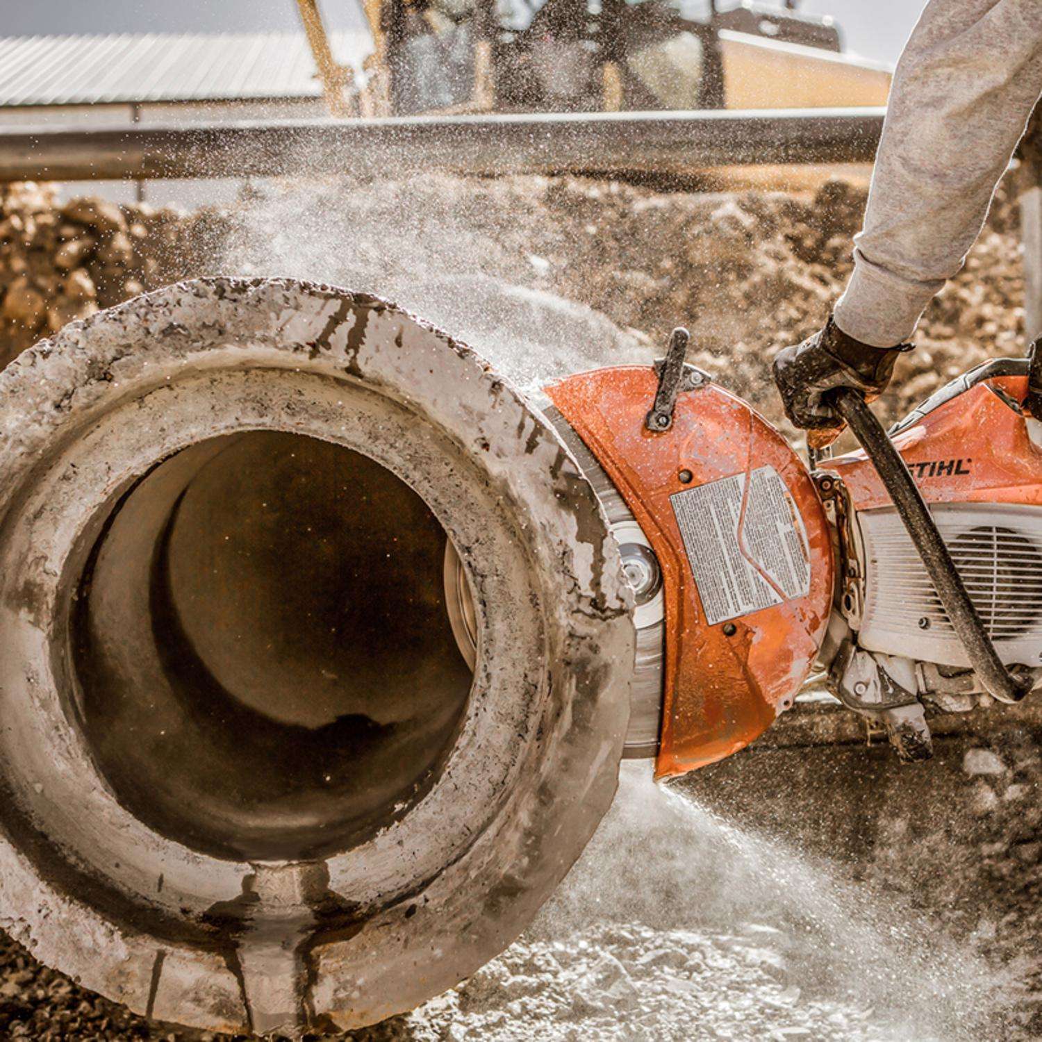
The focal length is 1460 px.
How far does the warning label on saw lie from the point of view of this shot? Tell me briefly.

It's roughly 122 centimetres from the lens.

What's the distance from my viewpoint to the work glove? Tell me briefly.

Depth: 127 centimetres.

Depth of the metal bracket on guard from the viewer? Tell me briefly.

Maybe 123 centimetres.

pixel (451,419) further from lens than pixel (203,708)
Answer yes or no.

no

